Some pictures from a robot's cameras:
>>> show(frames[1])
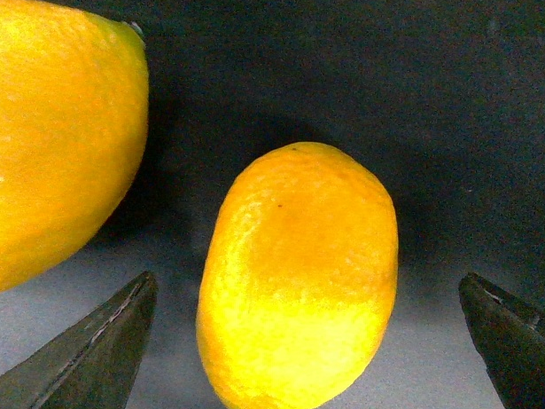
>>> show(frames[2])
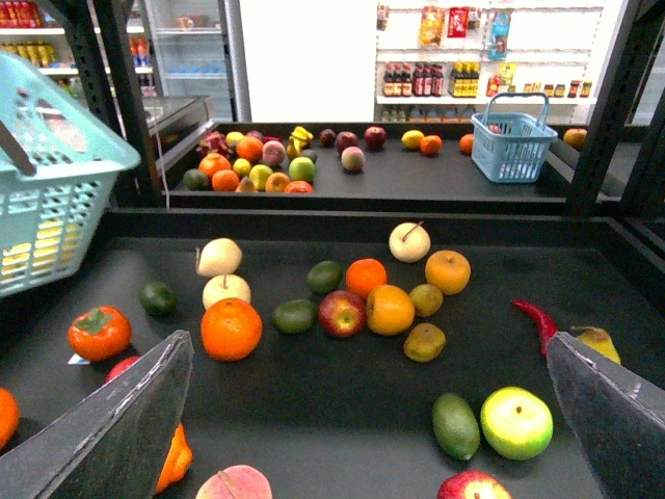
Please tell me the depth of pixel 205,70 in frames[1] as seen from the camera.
I'd estimate 13.8 cm.

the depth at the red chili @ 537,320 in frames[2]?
Close to 72.8 cm.

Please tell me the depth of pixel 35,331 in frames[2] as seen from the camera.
I'd estimate 73.0 cm.

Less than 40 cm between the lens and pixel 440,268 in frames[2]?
No

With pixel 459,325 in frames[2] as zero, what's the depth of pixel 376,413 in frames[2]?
That's about -15.7 cm.

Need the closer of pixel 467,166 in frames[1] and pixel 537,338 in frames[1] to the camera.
That's pixel 537,338 in frames[1].

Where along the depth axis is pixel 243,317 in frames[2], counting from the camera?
About 64.3 cm.

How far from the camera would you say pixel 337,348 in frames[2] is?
I'd say 68.8 cm.

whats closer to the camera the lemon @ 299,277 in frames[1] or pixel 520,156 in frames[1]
The lemon @ 299,277 in frames[1] sits closer.

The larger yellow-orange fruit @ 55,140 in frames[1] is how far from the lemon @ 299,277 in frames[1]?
I'd say 6.3 cm.

